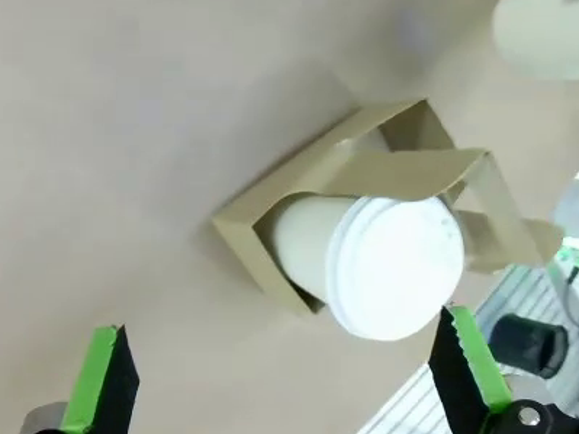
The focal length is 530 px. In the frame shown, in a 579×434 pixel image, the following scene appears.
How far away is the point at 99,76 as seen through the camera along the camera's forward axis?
0.38m

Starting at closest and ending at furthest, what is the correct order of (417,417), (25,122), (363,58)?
(25,122), (363,58), (417,417)

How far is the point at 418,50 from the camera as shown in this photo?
0.51 m

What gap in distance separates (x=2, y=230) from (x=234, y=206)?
18.3 cm

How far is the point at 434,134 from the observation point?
428mm

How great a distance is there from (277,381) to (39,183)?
262 mm

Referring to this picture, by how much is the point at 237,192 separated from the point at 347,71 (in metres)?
0.15

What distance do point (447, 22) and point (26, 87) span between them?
16.61 inches

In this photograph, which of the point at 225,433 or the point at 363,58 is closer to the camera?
the point at 225,433

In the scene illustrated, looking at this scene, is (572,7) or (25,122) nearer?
(572,7)

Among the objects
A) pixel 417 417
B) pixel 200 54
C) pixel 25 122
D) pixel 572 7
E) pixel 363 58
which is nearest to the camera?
pixel 572 7

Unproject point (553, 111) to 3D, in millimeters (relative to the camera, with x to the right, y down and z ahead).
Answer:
(338, -132, 604)

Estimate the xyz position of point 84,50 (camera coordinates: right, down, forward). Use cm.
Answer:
(-15.8, -13.0, 37.4)

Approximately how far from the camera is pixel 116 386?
11.8cm

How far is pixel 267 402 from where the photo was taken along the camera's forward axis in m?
0.45

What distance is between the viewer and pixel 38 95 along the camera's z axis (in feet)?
1.18

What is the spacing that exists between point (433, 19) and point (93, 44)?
34.4 cm

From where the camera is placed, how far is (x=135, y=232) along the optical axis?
15.65 inches

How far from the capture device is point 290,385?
18.08 inches

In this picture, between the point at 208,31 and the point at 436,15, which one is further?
the point at 436,15

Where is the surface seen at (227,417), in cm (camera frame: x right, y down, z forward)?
(-5.3, 17.5, 43.4)

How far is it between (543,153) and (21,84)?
571 millimetres

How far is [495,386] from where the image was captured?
0.343 ft
